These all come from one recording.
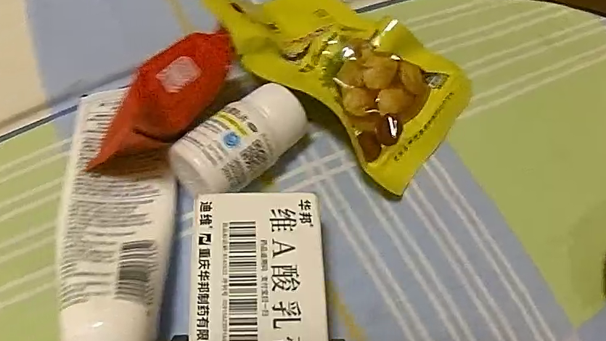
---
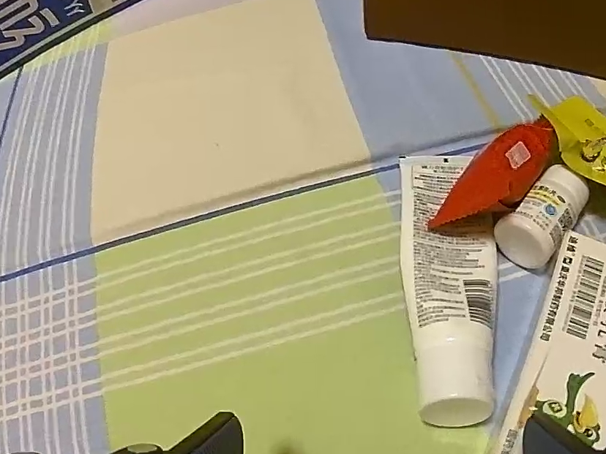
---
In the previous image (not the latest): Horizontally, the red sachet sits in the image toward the left.
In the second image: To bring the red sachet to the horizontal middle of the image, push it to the left.
